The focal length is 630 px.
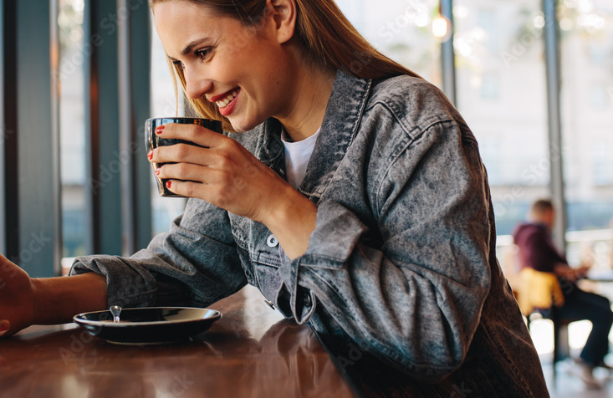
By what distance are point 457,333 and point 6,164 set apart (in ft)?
8.14

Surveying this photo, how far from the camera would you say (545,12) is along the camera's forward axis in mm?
5669

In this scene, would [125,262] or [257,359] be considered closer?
[257,359]

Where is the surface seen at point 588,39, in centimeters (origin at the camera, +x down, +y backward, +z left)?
(-153, -589, -271)

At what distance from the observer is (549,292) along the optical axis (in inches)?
183

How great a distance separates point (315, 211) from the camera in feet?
2.86

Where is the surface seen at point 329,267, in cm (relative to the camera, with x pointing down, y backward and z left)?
(9, -80, -3)

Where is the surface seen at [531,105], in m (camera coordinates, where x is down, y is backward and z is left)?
(-0.85, -5.61, -2.04)

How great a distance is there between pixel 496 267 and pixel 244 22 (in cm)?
57

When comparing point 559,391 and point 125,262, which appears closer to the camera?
point 125,262

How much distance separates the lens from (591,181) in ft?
19.5

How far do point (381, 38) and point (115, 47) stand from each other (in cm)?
234

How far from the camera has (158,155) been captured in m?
0.86

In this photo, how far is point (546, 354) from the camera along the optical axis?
531cm

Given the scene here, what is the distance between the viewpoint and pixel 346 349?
2.96 feet

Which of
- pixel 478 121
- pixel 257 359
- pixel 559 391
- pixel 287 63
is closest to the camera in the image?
pixel 257 359

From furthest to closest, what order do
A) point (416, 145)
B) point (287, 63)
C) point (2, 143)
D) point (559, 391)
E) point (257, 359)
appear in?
point (559, 391) → point (2, 143) → point (287, 63) → point (416, 145) → point (257, 359)

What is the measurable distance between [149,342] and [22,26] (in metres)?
2.36

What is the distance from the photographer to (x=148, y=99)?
11.5 feet

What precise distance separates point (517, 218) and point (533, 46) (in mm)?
1577

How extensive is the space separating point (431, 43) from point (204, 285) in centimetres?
443

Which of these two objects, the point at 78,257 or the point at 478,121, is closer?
the point at 78,257

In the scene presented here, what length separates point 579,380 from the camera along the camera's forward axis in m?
4.75
